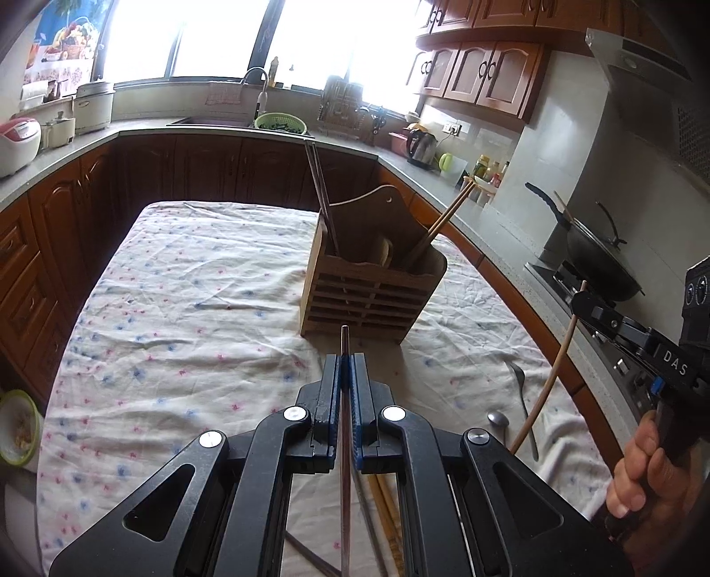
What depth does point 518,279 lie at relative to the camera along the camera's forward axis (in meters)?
0.581

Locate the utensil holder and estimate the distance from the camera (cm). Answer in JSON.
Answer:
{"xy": [370, 284], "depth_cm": 29.7}

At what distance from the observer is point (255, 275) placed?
394 millimetres

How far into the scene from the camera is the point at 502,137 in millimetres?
1140

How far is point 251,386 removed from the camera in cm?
25.9

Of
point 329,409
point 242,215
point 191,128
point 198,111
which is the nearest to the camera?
point 329,409

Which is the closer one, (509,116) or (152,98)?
(509,116)

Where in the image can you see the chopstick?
[345,426]

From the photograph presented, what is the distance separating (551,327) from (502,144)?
1176 millimetres

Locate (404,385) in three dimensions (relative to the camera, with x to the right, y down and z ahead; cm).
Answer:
(7.7, 11.4, 31.6)

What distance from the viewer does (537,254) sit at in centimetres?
80.1

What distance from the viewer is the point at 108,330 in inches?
9.35

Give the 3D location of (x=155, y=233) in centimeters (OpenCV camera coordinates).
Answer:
(-33.5, -10.4, 40.4)

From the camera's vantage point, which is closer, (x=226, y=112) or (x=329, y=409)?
(x=329, y=409)

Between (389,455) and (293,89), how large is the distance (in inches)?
79.45

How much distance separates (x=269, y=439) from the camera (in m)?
0.068

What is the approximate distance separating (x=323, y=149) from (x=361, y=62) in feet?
3.459

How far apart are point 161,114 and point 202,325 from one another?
189.0cm

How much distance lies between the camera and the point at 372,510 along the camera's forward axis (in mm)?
188
